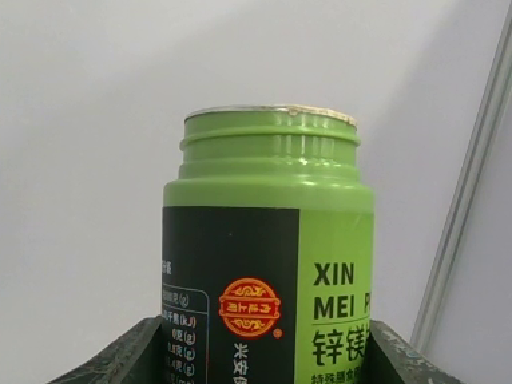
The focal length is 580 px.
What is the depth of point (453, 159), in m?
1.019
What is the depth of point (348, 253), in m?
0.119
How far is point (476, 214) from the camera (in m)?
1.044
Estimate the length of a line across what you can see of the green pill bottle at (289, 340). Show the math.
True span: about 4.3 cm
Edge pixels: (165, 339), (365, 341)
Span in pixels = sqrt((365 - 165)^2 + (341 - 339)^2) = 200 px
